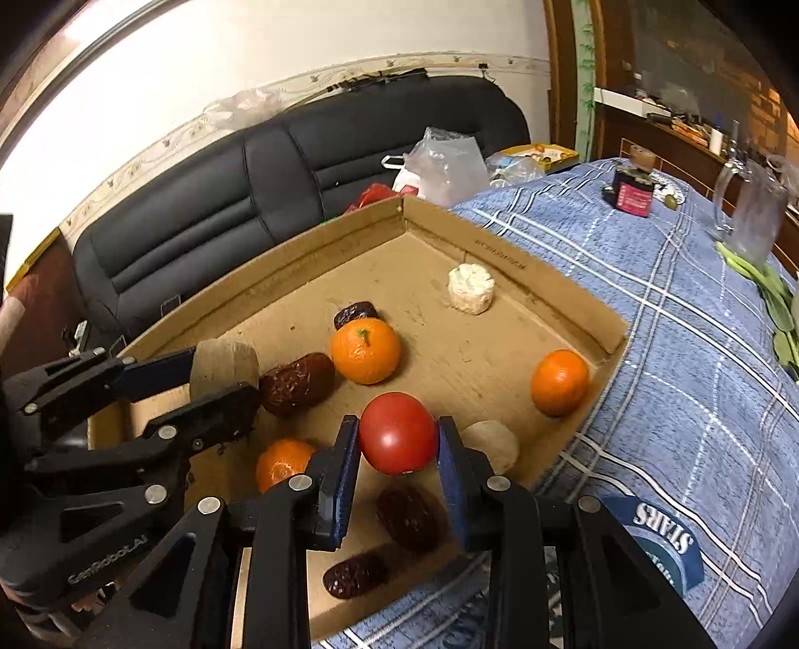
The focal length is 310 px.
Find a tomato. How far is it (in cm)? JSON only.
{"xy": [398, 432], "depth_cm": 10.5}
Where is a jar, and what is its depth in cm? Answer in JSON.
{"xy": [633, 192], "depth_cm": 24.6}
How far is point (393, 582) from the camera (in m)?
0.10
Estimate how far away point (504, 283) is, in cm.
20.1
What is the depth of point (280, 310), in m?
0.21
